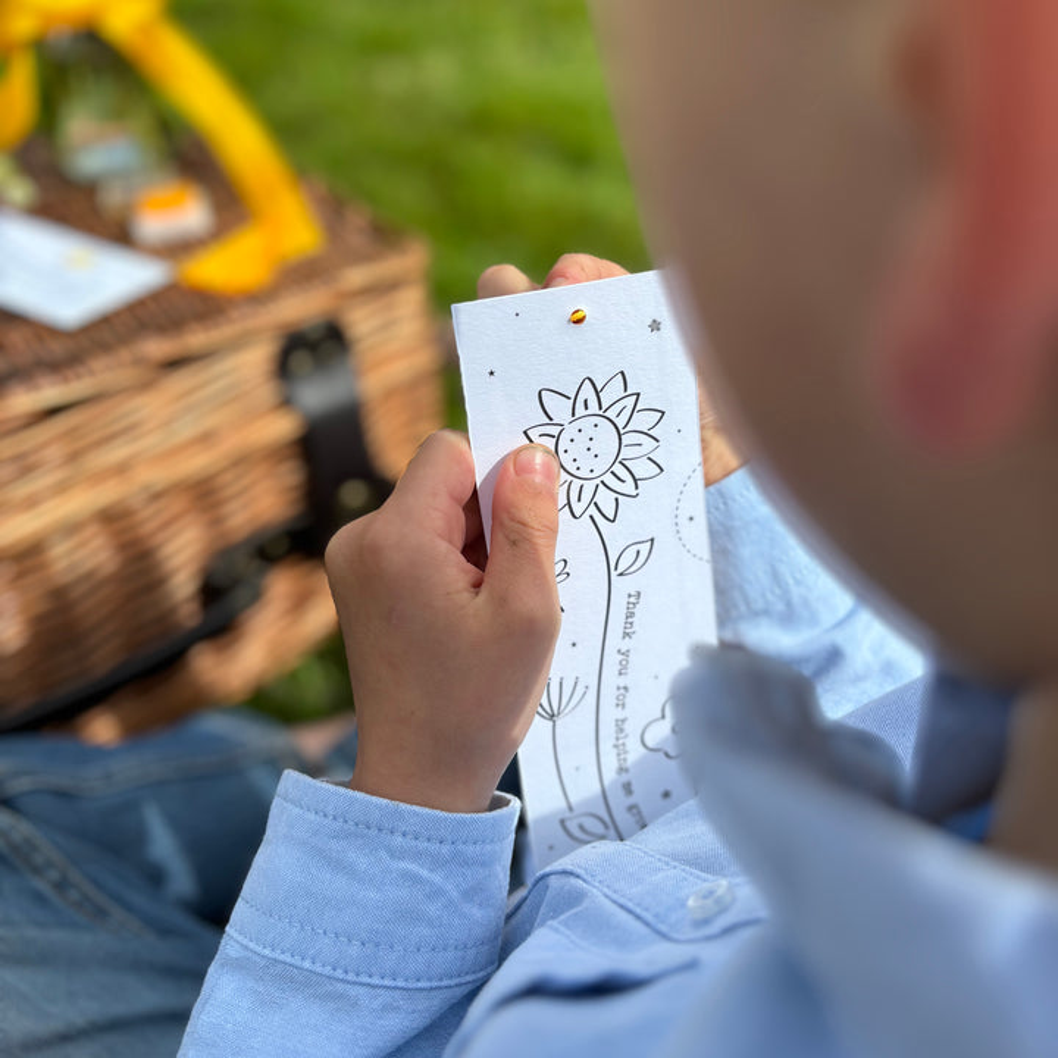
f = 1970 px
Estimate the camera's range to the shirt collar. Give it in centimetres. 33.3
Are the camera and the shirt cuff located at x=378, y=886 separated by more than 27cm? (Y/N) Y.
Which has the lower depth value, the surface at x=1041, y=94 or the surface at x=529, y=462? surface at x=1041, y=94
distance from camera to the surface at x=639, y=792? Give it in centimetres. 53.0
